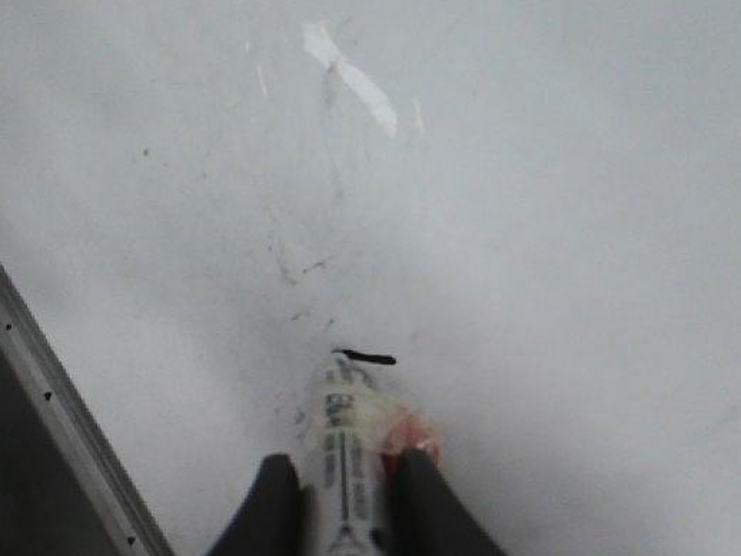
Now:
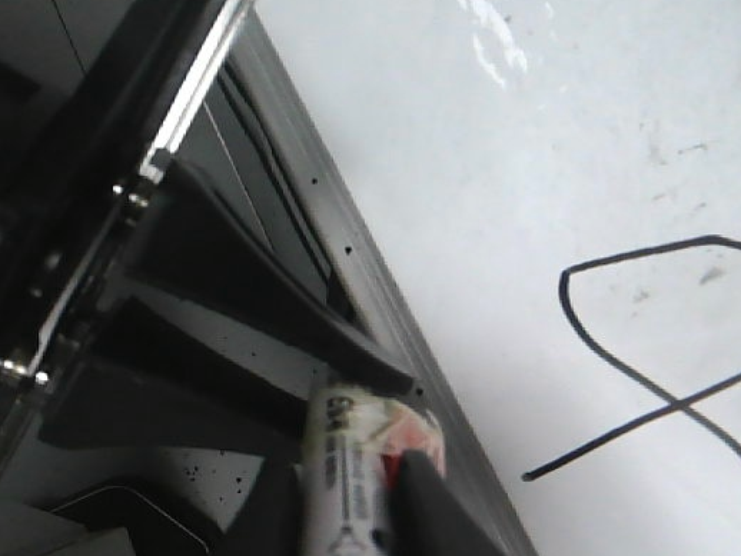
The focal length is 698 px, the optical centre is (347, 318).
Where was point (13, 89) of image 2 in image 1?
moved
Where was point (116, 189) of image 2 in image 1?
out of view
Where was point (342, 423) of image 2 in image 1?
moved
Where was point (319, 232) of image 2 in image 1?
[19, 379]
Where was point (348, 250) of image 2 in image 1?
[48, 396]
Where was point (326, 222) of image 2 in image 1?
[24, 370]
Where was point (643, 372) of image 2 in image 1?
hidden
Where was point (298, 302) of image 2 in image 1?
moved
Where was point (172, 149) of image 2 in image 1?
moved
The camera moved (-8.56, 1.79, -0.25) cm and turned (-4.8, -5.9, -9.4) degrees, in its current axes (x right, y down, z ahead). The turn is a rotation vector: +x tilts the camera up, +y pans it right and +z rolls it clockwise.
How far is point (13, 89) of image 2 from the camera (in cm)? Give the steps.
Match in image 1: it moved, so can't triangulate
Depth by eye ≈ 13.0 cm
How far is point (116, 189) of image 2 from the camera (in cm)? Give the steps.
Match in image 1: out of view, so can't triangulate
Depth by eye ≈ 13.0 cm
